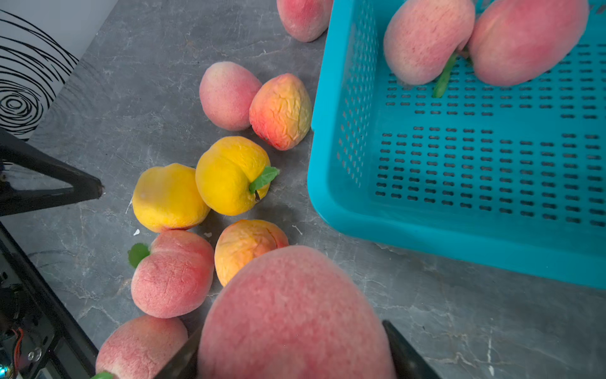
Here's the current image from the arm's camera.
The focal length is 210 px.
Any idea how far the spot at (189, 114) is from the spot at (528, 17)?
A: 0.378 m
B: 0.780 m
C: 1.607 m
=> A
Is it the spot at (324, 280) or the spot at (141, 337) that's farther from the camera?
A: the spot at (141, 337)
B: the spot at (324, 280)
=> A
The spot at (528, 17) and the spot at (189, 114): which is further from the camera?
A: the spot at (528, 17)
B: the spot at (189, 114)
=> B
